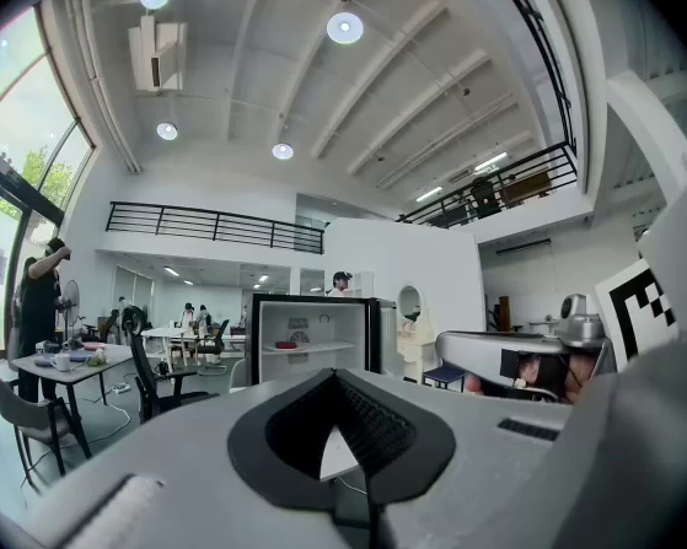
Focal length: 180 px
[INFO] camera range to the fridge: 0.76 metres
